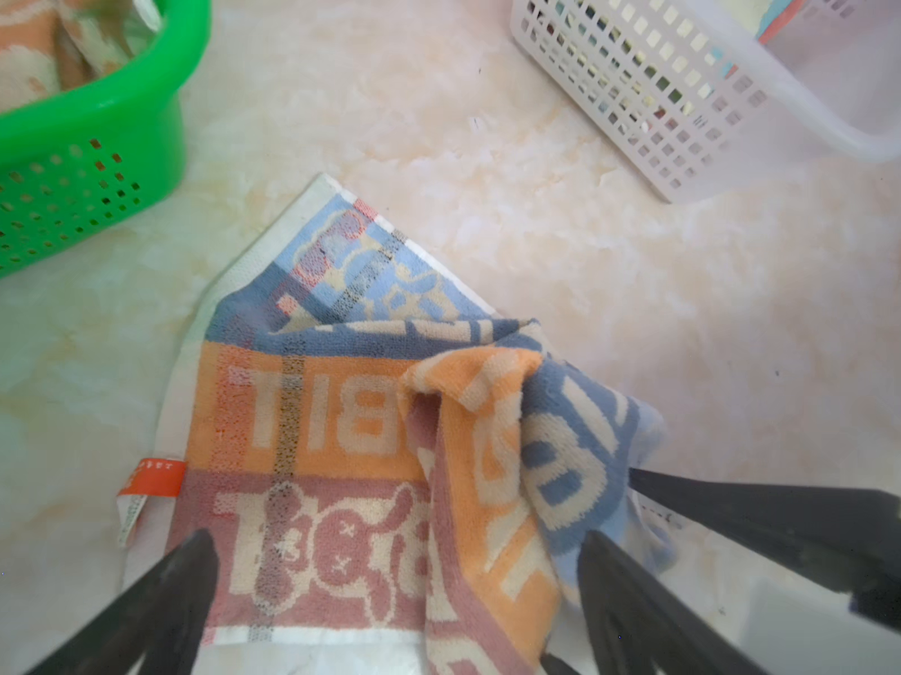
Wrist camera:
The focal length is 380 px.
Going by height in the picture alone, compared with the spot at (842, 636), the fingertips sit higher.
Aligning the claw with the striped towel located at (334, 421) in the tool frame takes 0.03 meters to the left and 0.04 meters down.
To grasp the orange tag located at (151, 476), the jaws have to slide left.
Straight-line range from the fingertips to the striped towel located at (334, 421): 0.11 meters.
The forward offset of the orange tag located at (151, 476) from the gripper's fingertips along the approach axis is 0.07 meters.
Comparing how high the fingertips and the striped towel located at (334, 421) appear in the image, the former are lower.
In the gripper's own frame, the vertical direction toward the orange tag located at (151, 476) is down.
